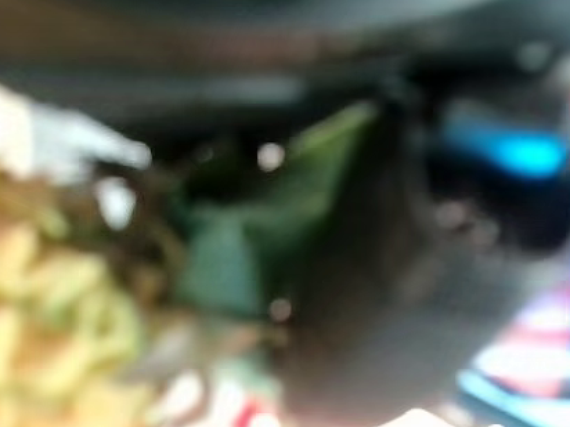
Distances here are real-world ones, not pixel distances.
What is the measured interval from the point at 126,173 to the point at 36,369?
47 millimetres

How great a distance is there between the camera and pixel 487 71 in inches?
2.64

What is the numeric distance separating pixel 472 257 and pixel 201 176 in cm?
6.1

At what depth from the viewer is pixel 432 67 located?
67 millimetres

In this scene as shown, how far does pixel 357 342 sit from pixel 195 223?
4.5cm

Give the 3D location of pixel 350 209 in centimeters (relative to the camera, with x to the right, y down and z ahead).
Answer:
(1.1, -0.1, 7.2)

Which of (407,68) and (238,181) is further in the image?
(238,181)

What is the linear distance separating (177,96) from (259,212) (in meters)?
0.029

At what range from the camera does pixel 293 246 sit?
0.086 meters

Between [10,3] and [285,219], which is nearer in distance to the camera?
[10,3]

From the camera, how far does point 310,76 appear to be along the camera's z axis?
0.212 feet

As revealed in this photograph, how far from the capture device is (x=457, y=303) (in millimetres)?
67

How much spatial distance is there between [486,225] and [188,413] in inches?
3.31

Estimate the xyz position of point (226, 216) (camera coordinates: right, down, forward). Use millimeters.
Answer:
(-13, 1, 93)

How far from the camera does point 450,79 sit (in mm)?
67

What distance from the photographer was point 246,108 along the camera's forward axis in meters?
0.073

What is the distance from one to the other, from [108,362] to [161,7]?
2.68 inches

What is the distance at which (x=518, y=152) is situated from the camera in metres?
0.066

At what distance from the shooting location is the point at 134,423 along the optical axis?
9.1cm

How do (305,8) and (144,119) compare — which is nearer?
(305,8)

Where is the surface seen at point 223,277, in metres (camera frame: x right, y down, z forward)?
(-0.014, 0.014, 0.093)
